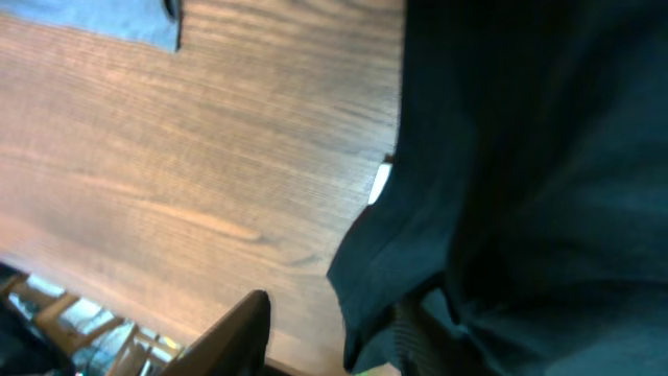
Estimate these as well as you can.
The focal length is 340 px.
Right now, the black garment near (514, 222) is 10 cm from the gripper tips.
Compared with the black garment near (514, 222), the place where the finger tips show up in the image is lower.
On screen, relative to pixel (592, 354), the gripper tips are higher.
